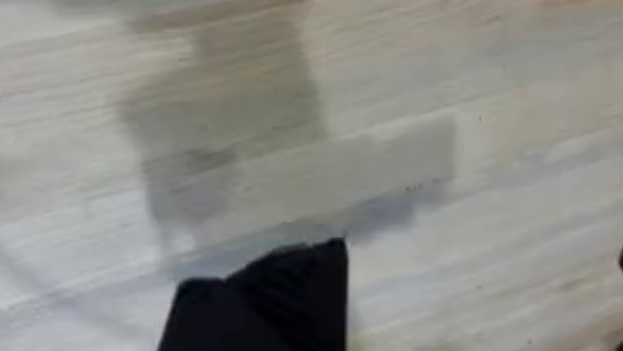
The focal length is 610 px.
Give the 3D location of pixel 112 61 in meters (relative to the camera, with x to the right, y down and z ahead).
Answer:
(-0.109, -0.063, 0.348)

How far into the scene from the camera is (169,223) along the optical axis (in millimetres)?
373

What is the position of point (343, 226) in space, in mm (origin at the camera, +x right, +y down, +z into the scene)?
(21, 34, 399)

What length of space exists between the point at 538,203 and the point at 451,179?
2.88 inches

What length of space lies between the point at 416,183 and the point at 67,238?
219 mm

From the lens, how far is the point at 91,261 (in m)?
0.367

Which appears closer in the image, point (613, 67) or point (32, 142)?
point (32, 142)

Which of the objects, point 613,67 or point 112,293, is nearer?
point 112,293

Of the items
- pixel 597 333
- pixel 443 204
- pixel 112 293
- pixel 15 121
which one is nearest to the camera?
pixel 15 121

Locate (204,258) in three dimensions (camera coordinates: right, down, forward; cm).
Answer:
(-6.6, 5.2, 38.3)

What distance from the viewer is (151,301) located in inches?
14.97

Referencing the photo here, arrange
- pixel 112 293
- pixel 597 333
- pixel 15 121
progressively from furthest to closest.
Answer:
pixel 597 333, pixel 112 293, pixel 15 121

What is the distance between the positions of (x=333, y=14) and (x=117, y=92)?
0.133m

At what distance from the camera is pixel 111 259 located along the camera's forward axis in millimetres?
370

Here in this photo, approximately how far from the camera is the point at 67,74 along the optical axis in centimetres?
34.4

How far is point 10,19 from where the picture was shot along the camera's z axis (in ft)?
1.091

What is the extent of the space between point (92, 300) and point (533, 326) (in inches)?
12.41

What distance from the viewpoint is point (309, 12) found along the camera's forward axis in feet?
1.202

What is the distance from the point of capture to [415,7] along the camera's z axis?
1.247 feet

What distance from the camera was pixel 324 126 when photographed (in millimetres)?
383

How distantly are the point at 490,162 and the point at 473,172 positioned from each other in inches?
0.55

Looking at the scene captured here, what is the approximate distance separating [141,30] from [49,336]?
189 mm

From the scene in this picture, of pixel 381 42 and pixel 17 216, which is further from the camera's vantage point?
pixel 381 42
